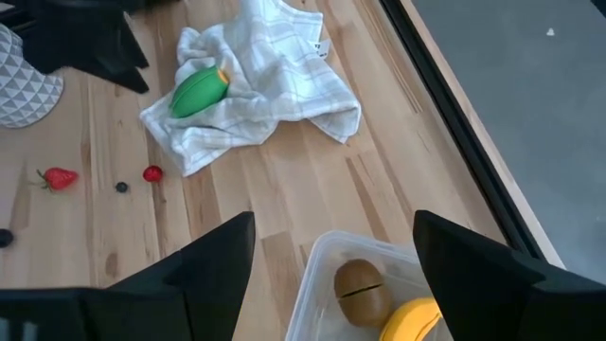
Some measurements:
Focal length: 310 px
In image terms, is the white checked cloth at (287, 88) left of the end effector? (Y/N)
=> Y
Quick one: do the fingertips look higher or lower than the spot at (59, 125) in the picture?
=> lower
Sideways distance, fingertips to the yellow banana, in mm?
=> right 96 millimetres
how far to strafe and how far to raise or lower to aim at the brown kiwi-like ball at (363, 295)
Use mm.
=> right 44 millimetres, then down 167 millimetres
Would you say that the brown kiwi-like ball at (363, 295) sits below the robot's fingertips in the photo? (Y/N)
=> Y
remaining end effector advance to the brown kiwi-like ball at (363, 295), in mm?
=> 148 millimetres
